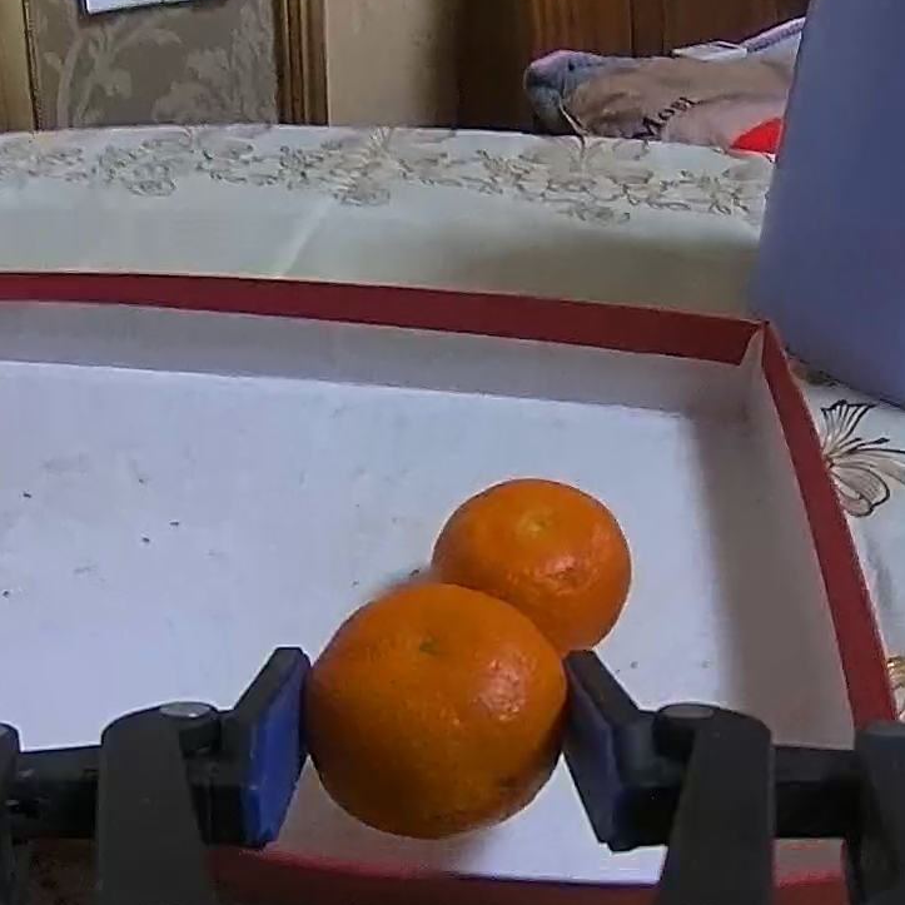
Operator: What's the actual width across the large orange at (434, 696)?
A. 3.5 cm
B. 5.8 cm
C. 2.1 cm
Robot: A. 3.5 cm
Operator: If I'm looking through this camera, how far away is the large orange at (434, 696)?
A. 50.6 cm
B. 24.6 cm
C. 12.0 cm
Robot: C. 12.0 cm
